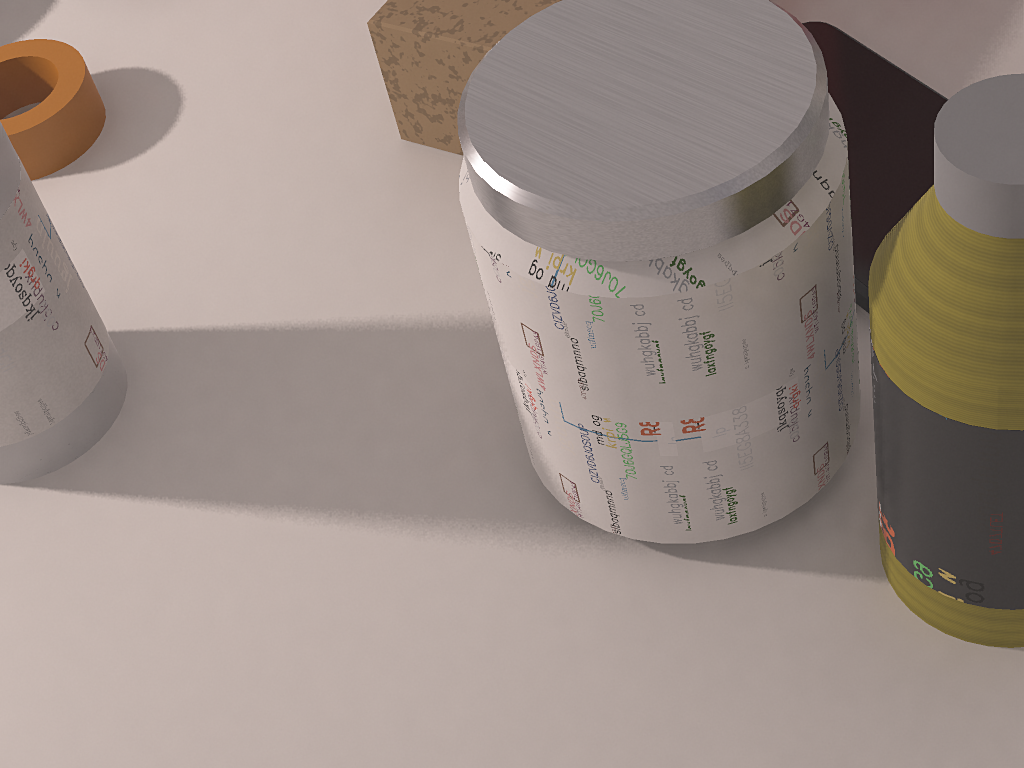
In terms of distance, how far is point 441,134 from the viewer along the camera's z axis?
0.531 meters

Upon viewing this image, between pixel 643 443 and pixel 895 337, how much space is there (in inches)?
2.84

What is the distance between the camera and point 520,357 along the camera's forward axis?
1.291ft

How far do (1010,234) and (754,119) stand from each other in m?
0.062

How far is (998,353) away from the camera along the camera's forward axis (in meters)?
0.324

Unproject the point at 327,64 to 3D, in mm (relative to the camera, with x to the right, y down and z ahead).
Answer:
(-60, -104, 577)

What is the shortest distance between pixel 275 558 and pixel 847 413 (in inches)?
5.74

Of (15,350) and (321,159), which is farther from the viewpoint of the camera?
(321,159)

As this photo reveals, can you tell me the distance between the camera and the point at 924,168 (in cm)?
48.3

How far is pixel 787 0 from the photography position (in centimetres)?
55.6

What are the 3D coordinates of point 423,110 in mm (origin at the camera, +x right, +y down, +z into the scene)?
(-26, -82, 527)

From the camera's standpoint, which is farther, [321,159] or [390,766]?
[321,159]

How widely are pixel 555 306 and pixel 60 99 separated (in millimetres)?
256

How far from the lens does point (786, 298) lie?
36.7cm

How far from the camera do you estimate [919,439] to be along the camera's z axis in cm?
35.1

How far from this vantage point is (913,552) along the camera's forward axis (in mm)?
382

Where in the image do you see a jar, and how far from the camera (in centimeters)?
[667, 259], 35.4 centimeters

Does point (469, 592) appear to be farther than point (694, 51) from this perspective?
Yes
